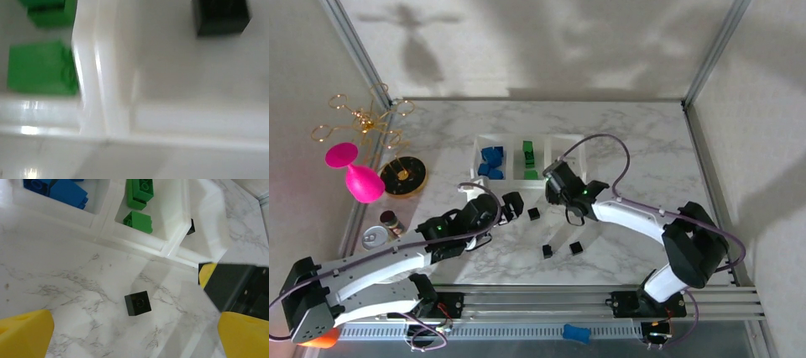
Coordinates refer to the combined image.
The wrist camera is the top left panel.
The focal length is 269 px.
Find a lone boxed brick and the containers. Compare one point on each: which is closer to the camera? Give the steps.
Lone boxed brick: pixel (220, 6), depth ≈ 17.4 cm
Containers: pixel (104, 116), depth ≈ 14.8 cm
Comparison: 14.8 < 17.4
Closer: containers
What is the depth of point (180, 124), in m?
0.148
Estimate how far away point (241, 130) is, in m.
0.142
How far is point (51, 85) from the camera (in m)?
0.177
